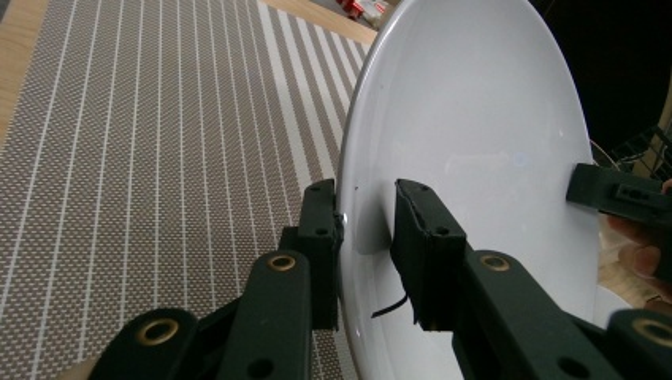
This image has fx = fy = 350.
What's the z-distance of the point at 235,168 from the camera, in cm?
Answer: The point at 235,168 sits about 21.9 cm away.
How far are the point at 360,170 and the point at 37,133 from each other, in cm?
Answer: My estimate is 17.1 cm.
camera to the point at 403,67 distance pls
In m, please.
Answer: It's 0.116 m away.
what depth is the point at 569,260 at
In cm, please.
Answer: That's 19.4 cm.
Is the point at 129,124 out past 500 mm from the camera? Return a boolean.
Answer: false
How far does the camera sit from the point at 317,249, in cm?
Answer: It's about 7.6 cm away.
